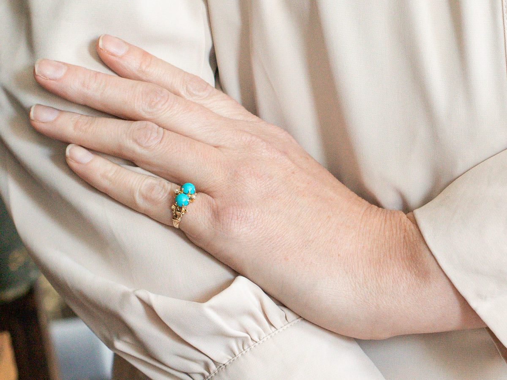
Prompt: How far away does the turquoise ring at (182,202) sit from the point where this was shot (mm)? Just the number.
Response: 229

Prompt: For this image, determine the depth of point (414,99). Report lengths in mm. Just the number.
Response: 232

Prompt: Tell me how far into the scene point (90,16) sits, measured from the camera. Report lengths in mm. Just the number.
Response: 237

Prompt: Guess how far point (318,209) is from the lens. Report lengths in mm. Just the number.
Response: 234

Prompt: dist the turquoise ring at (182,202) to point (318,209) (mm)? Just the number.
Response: 51

